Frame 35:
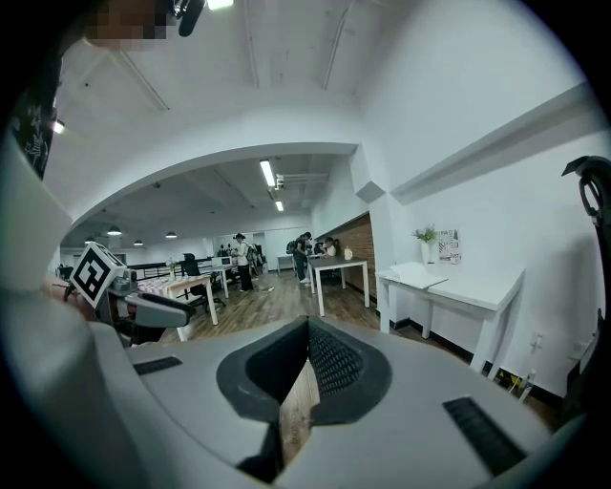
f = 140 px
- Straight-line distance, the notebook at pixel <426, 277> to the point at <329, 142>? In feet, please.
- ~5.2 feet.
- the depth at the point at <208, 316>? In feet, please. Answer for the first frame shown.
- ~6.9 feet.
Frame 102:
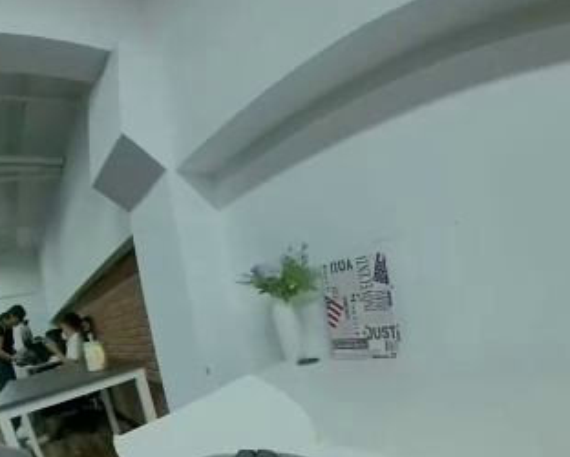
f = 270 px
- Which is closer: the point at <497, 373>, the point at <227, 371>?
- The point at <497, 373>.
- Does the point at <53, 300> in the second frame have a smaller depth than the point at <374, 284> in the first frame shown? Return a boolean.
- False
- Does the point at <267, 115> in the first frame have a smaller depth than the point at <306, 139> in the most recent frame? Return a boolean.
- False
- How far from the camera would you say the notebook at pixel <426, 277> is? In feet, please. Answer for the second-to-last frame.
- ~2.1 feet.
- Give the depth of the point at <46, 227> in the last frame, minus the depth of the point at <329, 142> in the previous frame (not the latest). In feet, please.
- 6.5 feet.
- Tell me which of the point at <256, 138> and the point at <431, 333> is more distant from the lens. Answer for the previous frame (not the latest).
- The point at <256, 138>.
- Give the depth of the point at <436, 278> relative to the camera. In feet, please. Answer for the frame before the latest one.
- ~2.0 feet.
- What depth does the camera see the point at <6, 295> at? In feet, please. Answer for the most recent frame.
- ~10.7 feet.
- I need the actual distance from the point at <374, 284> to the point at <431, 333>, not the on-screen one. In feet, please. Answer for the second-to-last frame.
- ~3.8 feet.
